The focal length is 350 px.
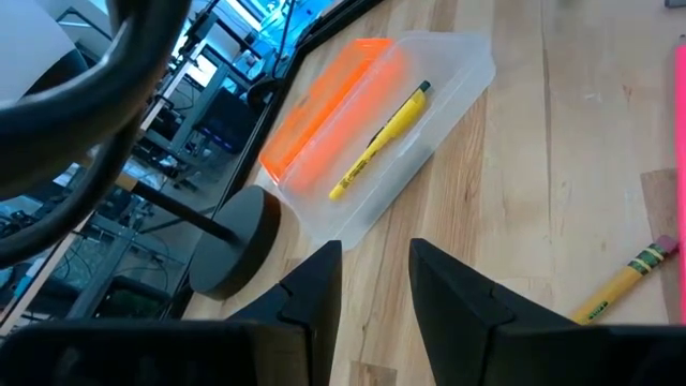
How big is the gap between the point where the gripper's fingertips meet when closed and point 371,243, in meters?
0.184

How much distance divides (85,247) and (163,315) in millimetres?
2935

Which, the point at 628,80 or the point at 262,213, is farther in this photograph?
the point at 262,213

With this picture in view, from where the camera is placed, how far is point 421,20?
447 mm

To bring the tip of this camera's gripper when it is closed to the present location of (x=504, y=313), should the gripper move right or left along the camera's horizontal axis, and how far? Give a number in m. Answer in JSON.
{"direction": "right", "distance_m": 0.018}

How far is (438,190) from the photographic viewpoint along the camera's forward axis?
273mm

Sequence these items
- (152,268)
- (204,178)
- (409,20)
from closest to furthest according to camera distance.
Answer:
(409,20) < (152,268) < (204,178)

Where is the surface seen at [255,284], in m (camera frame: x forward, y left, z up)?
(0.381, 0.099, -0.096)

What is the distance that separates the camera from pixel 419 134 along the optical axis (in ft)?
0.889

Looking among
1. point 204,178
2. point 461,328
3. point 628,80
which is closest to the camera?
point 461,328

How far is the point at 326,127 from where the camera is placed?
1.228ft

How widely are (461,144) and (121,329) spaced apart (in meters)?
0.280

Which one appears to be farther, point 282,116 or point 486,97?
point 282,116

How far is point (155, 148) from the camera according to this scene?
124.17 inches

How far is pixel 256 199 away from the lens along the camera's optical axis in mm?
433

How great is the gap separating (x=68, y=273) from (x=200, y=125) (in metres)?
1.582

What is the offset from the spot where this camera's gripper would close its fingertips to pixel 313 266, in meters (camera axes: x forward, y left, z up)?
(-0.025, 0.018, 0.002)

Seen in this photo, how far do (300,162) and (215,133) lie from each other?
124.62 inches

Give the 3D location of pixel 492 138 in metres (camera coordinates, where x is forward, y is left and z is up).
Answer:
(0.263, -0.111, 0.044)

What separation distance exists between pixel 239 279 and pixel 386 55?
0.293 meters

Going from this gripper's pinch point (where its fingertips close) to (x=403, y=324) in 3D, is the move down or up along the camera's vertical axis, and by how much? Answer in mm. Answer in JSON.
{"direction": "down", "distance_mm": 66}

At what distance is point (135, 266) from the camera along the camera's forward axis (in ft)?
9.078

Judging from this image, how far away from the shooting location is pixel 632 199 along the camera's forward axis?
177 mm

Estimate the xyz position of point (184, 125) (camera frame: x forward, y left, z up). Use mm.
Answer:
(3258, 1514, 668)

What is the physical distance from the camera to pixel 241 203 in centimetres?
45.8

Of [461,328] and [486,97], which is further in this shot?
[486,97]

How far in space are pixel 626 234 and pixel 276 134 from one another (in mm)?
420
